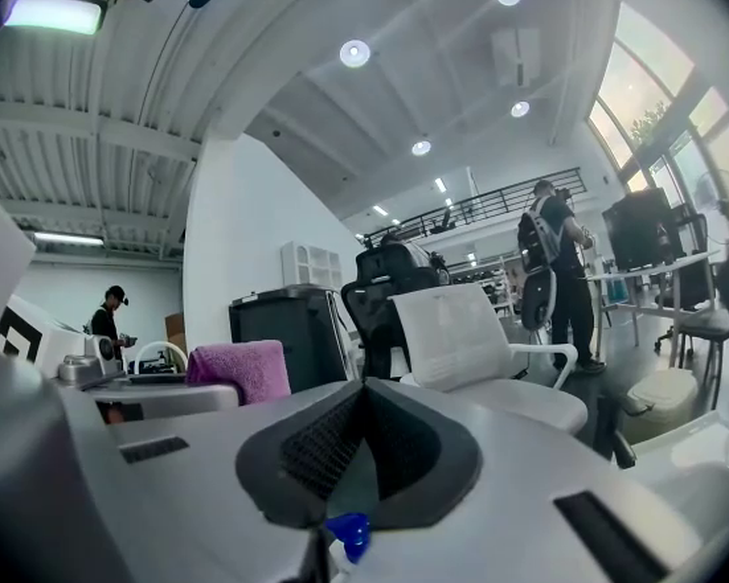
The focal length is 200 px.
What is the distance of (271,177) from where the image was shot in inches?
102.56

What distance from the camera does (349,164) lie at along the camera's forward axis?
5.932 m

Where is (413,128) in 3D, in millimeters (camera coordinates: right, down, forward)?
(1446, -4697, 4737)

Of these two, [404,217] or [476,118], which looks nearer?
[476,118]

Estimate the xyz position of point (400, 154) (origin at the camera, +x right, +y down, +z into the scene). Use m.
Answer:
(1.174, -4.428, 5.630)

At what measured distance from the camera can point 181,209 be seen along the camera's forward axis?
181.9 centimetres

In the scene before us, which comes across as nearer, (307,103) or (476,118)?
(307,103)

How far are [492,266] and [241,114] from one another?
6336 millimetres

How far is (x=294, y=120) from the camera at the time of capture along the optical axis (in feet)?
13.253

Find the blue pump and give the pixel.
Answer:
(348, 534)

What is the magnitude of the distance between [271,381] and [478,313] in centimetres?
87.8

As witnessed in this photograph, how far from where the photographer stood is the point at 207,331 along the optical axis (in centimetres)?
96.4

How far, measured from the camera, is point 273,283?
2.368m

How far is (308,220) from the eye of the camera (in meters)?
3.132

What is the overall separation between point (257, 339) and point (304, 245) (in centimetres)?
188.6

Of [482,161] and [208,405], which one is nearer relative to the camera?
[208,405]

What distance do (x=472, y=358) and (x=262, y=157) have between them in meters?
3.527

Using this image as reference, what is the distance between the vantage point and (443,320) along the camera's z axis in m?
0.801

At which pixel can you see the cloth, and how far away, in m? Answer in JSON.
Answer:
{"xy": [240, 370], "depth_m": 0.120}
